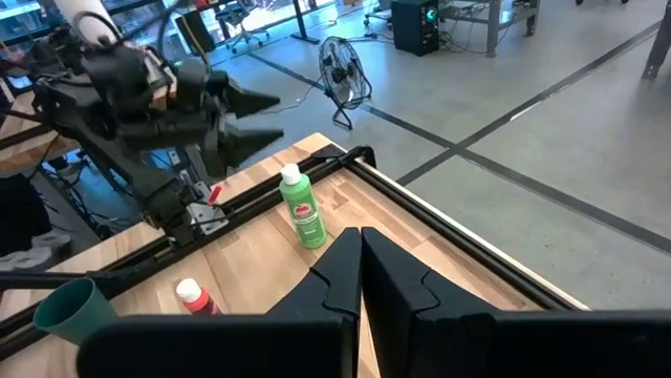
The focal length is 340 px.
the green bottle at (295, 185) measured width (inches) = 1.8
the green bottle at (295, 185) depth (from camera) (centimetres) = 54.3
